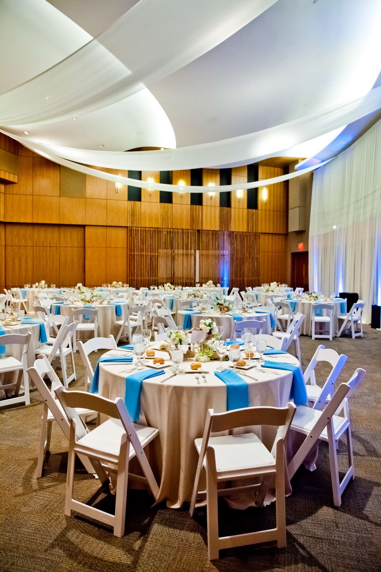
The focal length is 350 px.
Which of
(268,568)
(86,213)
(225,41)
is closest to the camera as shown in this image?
(268,568)

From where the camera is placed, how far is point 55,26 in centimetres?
701

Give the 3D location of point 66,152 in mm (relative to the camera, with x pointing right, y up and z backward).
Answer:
(-3300, 3566, -9297)

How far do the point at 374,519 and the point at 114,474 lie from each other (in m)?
1.75

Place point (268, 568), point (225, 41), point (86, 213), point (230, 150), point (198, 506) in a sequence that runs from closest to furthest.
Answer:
point (268, 568) → point (198, 506) → point (225, 41) → point (230, 150) → point (86, 213)

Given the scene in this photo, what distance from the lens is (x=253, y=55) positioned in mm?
6961

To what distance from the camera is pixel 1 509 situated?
7.68 feet

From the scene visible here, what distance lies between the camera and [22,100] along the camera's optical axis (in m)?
5.14

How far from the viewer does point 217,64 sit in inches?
285

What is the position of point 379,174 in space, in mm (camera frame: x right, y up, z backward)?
(5787, 3394, -10648)

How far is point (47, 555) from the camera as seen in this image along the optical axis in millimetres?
1961

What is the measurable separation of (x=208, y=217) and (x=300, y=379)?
47.2 ft

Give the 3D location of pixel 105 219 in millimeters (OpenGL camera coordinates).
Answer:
(-3716, 2914, -15258)

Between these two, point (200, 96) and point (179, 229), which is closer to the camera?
point (200, 96)

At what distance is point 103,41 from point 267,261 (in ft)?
47.8

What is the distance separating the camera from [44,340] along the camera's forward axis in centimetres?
498

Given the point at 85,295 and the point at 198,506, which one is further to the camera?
the point at 85,295

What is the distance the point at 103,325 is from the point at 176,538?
5787mm

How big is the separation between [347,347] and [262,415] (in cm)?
643

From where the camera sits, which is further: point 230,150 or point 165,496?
point 230,150

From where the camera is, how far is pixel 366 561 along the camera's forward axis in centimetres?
194

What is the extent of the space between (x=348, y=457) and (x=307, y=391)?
0.61 meters

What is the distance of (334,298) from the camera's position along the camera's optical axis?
396 inches
